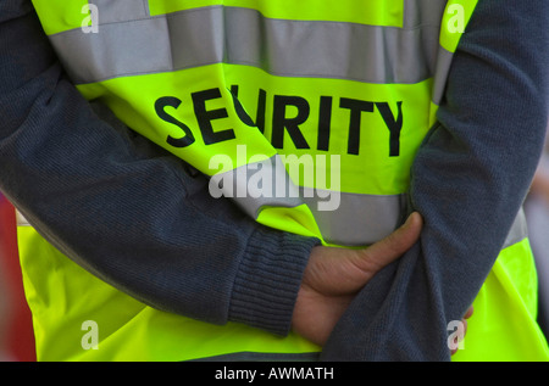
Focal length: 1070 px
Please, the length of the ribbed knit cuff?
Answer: ~3.4 inches
